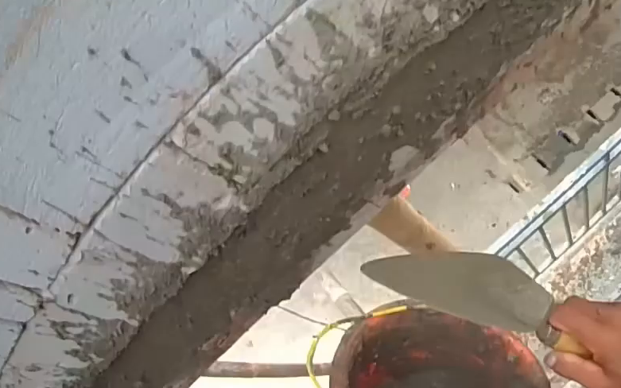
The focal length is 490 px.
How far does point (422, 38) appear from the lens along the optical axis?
0.36 metres

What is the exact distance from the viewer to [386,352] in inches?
27.01

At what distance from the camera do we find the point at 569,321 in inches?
13.89

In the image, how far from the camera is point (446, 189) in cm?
679.1

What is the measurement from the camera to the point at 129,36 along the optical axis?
0.26 meters

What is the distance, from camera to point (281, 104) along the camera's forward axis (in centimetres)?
35.3
